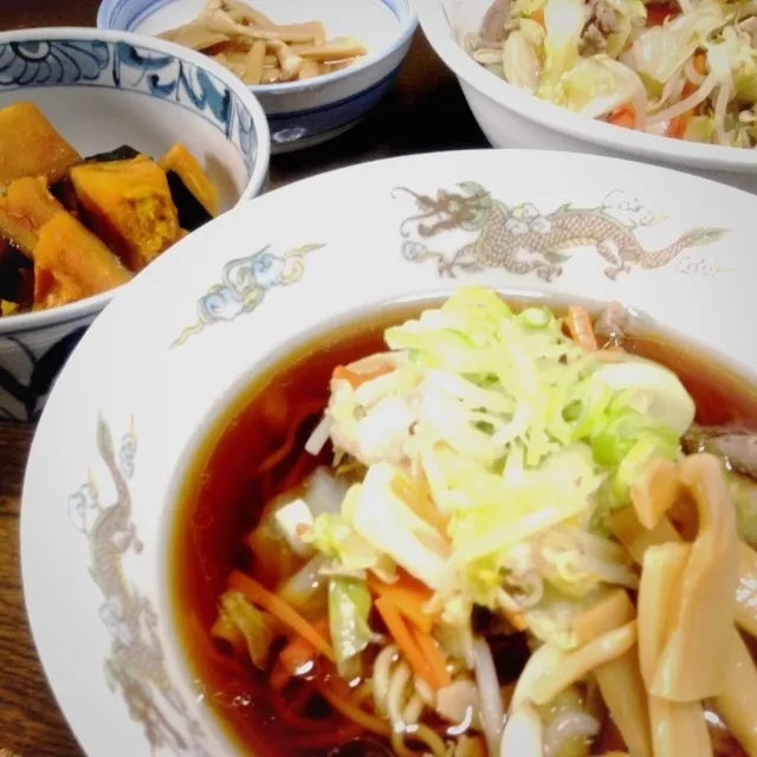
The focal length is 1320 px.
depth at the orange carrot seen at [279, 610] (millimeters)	352
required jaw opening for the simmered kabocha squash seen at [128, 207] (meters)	0.036
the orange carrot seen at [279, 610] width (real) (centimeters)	0.5
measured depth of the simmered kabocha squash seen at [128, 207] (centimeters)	41.6
